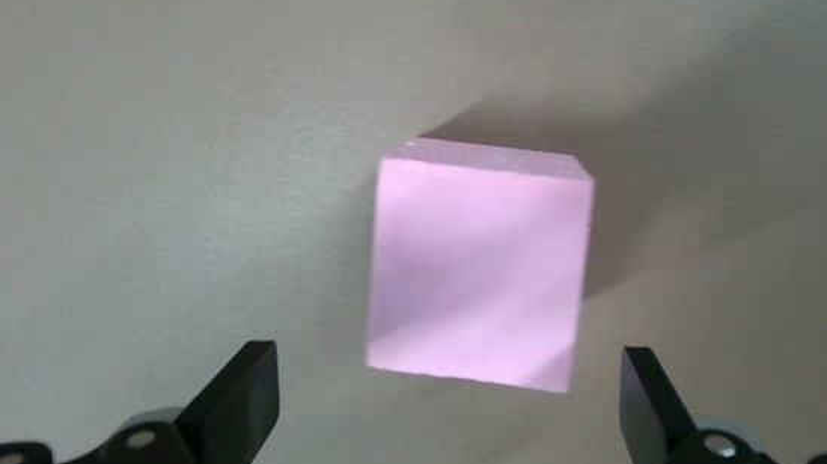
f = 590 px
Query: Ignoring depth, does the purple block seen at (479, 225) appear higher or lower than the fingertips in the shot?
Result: higher
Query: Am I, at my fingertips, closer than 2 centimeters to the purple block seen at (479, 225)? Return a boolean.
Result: false
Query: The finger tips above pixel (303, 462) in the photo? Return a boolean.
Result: true
